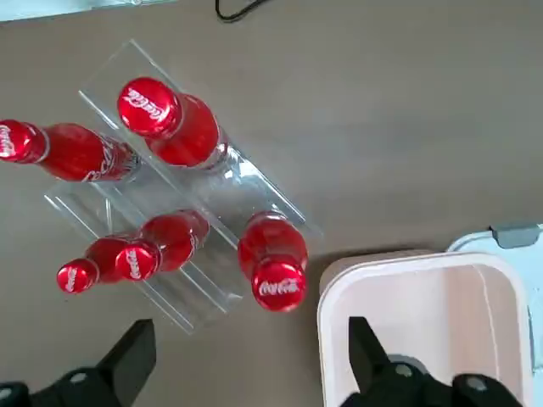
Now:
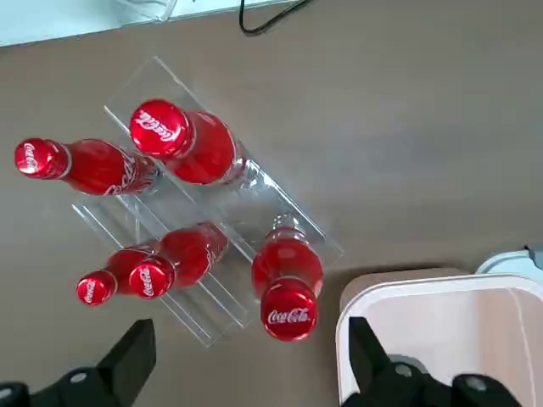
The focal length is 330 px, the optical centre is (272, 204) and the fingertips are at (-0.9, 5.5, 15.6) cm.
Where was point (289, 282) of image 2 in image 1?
[277, 257]
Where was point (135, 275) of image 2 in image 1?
[121, 258]
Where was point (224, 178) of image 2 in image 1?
[208, 161]
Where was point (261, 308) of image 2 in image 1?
[251, 283]
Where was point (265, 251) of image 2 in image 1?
[250, 232]
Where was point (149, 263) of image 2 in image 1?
[135, 245]
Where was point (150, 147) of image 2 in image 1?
[138, 125]
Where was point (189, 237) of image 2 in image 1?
[172, 222]
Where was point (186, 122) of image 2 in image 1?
[174, 101]
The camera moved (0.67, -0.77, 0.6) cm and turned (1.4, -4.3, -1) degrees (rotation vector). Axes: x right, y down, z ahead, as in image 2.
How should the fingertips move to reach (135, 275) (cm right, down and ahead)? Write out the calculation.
Match in image 1: (121, 258)
Lens distortion: small
Without the rotation = (121, 258) rotated by (-1.4, 4.3, 1) degrees = (149, 262)
Disparity in x = 149 - 135 = 14 px
Pixels from centre = 149 - 272 = -123 px
Depth = (focal length · move right - pixels from centre · move ahead) / disparity = (330 · 0.67 - (-123) · 0.6) / 14 = (221.1 - (-73.8)) / 14 = 294.9 / 14 = 21.1 cm
Right of the camera = (x - centre x) · depth / focal length = (135 - 272) · 21.1 / 330 = -8.8 cm
Down from the camera = (y - centre y) · depth / focal length = (275 - 204) · 21.1 / 330 = 4.5 cm
From the fingertips = (right, down, depth) - fingertips = (-8.8, 4.5, 21.1) - (-0.9, 5.5, 15.6) = (-7.9, -1.0, 5.5) cm
Between the fingers? no
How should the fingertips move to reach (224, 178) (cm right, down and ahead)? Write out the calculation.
Match in image 1: (208, 161)
Lens distortion: small
Without the rotation = (208, 161) rotated by (-1.4, 4.3, 1) degrees = (234, 169)
Disparity in x = 234 - 224 = 10 px
Pixels from centre = 234 - 272 = -38 px
Depth = (focal length · move right - pixels from centre · move ahead) / disparity = (330 · 0.67 - (-38) · 0.6) / 10 = (221.1 - (-22.8)) / 10 = 243.9 / 10 = 24.4 cm
Right of the camera = (x - centre x) · depth / focal length = (224 - 272) · 24.4 / 330 = -3.5 cm
Down from the camera = (y - centre y) · depth / focal length = (178 - 204) · 24.4 / 330 = -1.9 cm
From the fingertips = (right, down, depth) - fingertips = (-3.5, -1.9, 24.4) - (-0.9, 5.5, 15.6) = (-2.6, -7.4, 8.8) cm
Between the fingers? no
